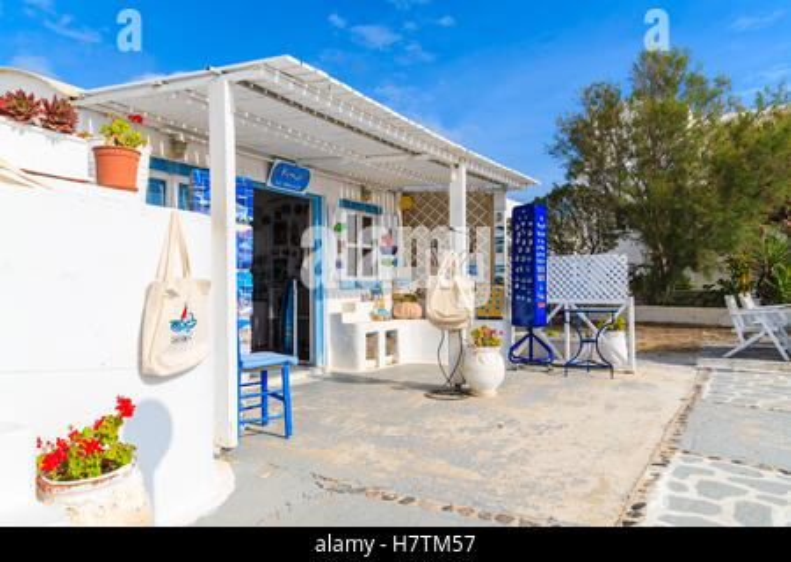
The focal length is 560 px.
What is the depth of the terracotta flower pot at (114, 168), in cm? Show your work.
Edges: (93, 154), (141, 154)
True size ≈ 26.3 cm
Size in pixels = 141 − 93 = 48 px
Depth = focal length × true size / size in pixels = 560 × 26.3 / 48 = 306.8 cm
